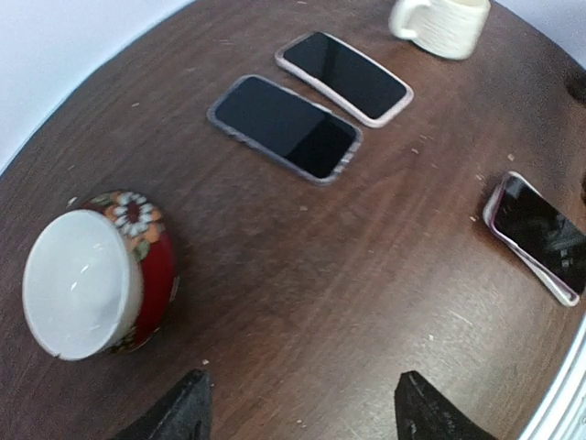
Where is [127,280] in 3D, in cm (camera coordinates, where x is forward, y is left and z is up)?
(18.8, 11.9, -3.5)

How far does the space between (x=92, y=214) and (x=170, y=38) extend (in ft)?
1.01

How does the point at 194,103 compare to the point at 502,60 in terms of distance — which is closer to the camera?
the point at 194,103

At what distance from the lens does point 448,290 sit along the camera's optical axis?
0.25 meters

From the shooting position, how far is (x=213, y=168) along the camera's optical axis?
29.1 centimetres

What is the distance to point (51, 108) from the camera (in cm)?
33.5

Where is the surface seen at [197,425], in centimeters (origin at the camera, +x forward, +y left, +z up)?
(8.0, 3.3, -6.1)

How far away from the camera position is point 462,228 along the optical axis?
269mm

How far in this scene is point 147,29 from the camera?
14.74 inches

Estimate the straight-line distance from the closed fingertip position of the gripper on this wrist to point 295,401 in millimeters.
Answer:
161

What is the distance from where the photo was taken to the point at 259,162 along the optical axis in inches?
11.47

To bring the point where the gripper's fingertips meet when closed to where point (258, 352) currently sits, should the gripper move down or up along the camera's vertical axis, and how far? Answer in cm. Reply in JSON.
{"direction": "down", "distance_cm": 4.9}

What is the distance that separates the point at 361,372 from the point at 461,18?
0.40m

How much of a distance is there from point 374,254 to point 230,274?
0.414 feet

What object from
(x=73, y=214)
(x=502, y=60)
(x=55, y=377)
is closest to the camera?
(x=73, y=214)

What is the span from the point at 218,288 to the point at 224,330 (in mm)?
37

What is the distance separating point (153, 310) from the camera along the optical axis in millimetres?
220

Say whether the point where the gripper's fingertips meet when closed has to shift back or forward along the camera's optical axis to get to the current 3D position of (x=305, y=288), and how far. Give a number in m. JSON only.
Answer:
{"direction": "forward", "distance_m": 0.163}

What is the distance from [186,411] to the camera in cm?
7.2

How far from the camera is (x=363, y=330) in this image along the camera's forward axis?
0.802 ft

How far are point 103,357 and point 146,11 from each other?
19.33 inches

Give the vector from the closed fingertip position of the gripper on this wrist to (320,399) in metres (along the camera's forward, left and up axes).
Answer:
(0.135, -0.014, -0.087)

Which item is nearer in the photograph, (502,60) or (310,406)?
(310,406)

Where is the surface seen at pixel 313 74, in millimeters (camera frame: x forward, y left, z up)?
(312, -14, 171)

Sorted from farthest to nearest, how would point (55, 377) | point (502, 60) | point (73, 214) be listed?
point (502, 60) → point (55, 377) → point (73, 214)

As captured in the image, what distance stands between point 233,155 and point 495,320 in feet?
0.99
